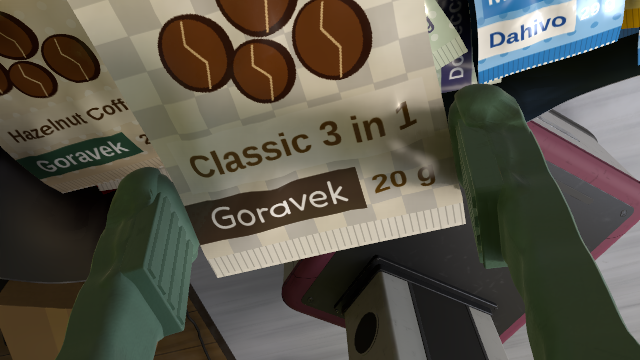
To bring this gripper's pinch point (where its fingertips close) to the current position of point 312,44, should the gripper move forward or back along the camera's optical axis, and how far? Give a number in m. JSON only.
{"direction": "back", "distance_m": 0.026}

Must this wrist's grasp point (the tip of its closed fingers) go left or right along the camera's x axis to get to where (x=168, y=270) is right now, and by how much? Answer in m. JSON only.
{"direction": "left", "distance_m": 0.034}

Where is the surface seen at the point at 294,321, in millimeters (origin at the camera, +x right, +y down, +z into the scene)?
(-58, 320, 1118)

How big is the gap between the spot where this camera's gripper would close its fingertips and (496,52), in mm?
101

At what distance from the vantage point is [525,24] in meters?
0.182

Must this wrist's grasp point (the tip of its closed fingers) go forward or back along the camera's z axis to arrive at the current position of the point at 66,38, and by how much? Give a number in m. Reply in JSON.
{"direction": "forward", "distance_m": 0.028}

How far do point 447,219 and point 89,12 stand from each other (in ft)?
0.336

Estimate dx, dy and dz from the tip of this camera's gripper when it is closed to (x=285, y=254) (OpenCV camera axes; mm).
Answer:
(-9, 23, 10)

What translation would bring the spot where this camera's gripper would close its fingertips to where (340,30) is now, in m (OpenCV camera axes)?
(0.006, -0.032, -0.028)

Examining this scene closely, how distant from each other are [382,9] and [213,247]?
0.080m

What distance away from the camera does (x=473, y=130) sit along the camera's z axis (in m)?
0.113

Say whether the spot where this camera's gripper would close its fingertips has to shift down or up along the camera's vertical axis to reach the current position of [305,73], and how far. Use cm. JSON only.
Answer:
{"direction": "up", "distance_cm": 2.3}

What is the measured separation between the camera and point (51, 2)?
0.502ft

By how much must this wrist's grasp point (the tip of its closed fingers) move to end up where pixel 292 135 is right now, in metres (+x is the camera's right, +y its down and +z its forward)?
(-0.005, -0.010, -0.014)

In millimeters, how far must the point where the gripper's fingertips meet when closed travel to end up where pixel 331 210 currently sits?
11

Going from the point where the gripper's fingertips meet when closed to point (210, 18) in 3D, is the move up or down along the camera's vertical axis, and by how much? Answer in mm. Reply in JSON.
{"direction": "up", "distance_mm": 33}

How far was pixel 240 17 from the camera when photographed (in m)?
0.105

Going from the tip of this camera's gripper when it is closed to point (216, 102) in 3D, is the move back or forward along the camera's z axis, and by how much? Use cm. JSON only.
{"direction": "back", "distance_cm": 1.9}

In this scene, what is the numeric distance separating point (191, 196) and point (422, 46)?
7.1 cm

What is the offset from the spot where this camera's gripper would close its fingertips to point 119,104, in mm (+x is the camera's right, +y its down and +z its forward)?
(-73, -27, 49)
